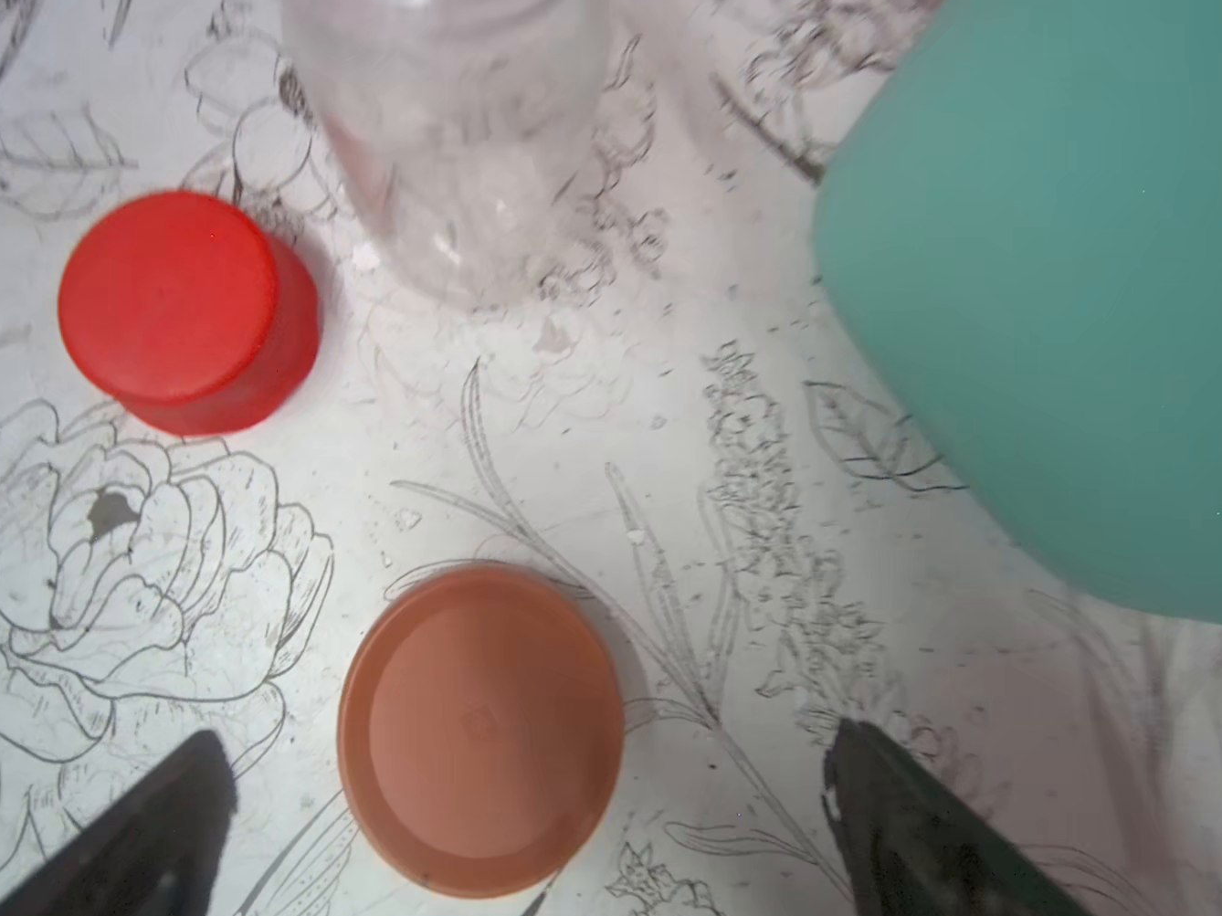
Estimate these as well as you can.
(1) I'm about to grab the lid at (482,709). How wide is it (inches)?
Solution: approximately 3.2 in
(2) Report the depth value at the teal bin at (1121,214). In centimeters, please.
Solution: approximately 12.3 cm
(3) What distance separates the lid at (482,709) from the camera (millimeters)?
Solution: approximately 178 mm
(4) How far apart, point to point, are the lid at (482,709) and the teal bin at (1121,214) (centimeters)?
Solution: approximately 18.5 cm
